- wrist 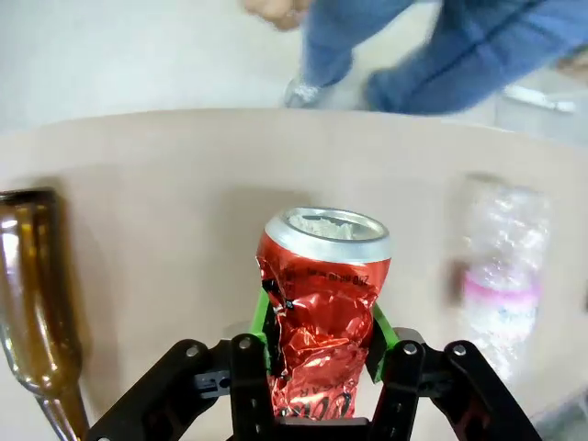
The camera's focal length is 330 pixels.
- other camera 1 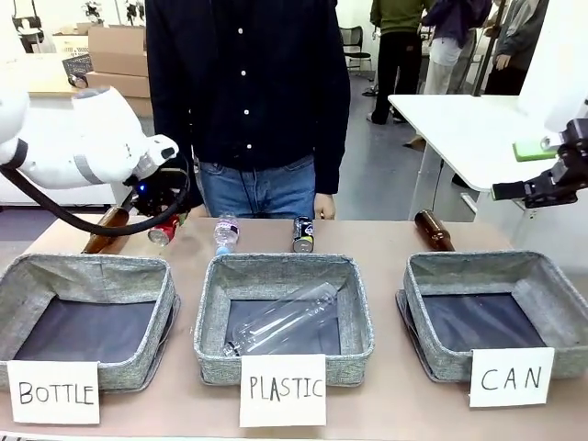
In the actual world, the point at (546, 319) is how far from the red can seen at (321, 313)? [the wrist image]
257 millimetres
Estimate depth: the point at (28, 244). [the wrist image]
Around 132 millimetres.
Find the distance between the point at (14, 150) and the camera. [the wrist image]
Estimated at 158 millimetres.
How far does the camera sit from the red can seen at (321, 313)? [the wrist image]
Depth: 116 millimetres.
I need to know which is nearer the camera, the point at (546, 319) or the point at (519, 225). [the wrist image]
The point at (519, 225) is closer.
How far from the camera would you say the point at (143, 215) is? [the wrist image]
Close to 178 millimetres.
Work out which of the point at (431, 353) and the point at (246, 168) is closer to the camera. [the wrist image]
The point at (431, 353) is closer to the camera.
